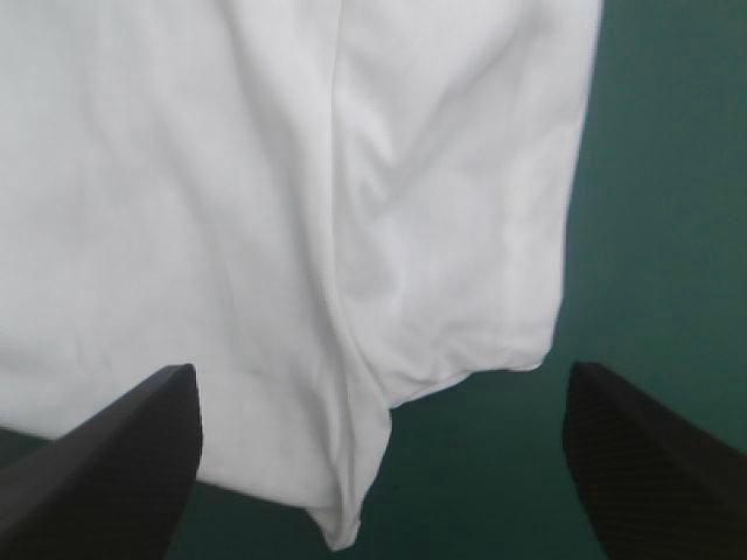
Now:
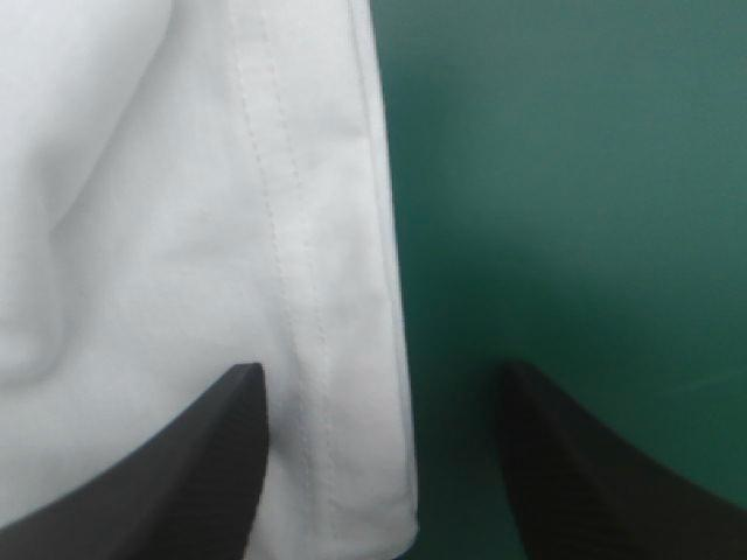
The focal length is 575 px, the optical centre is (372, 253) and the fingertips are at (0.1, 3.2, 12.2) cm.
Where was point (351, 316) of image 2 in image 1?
[541, 219]
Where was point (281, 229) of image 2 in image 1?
[516, 166]
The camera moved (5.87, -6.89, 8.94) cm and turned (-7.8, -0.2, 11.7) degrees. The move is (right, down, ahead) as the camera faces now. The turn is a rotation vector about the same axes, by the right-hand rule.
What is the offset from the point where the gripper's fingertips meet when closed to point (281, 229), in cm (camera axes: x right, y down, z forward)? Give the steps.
Same point in image 1: (516, 166)
Lens distortion: small
With the camera's turn undone = (516, 166) rotated by (7.8, 0.2, -11.7) degrees = (494, 55)
Disparity in x = 494 - 281 = 213 px
Pixels from centre = 494 - 372 = 122 px
Depth = (focal length × move right - pixels from centre × move ahead) / disparity = (575 × 5.87 - 122 × 8.94) / 213 = (3375.25 - 1090.68) / 213 = 2284.57 / 213 = 10.7 cm
Right of the camera = (x - centre x) × depth / focal length = (281 - 372) × 10.7 / 575 = -1.7 cm
Down from the camera = (y - centre y) × depth / focal length = (229 - 253) × 10.7 / 575 = -0.4 cm
From the fingertips = (right, down, depth) - fingertips = (-1.7, -0.4, 10.7) - (0.1, 3.2, 12.2) = (-1.8, -3.6, -1.5) cm
Would closing now pinch that exact spot? no
